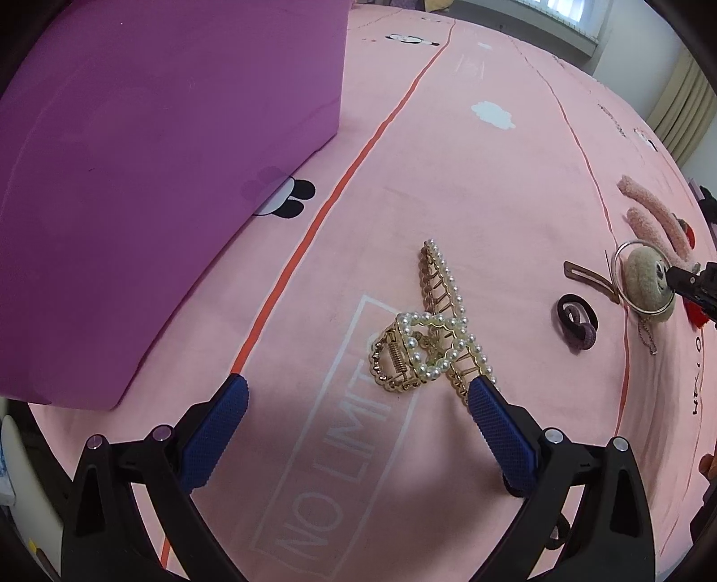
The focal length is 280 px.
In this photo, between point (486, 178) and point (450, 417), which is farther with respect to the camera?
point (486, 178)

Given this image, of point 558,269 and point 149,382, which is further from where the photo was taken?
point 558,269

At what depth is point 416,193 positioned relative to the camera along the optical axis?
181mm

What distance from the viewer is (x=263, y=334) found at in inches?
5.44

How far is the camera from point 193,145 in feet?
0.304

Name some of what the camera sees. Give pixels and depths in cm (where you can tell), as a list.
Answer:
- ring (621, 269)
- thin chain (648, 336)
- purple box (148, 170): 7.8 cm

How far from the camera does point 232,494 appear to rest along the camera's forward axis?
0.102 m

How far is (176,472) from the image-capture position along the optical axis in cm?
5.2

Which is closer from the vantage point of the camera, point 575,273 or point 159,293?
point 159,293

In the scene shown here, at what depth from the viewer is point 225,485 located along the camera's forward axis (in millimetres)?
103

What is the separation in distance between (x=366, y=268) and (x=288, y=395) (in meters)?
0.081

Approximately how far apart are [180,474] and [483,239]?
19.6 cm

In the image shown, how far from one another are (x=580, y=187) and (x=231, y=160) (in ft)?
1.050

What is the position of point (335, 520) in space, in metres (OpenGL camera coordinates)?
(-0.011, -0.106, -0.100)

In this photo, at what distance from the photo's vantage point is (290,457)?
4.44 inches

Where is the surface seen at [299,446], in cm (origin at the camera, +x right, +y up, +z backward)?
(-2.9, -7.0, -11.6)

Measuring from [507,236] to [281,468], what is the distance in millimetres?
198

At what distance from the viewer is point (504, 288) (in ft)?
0.501
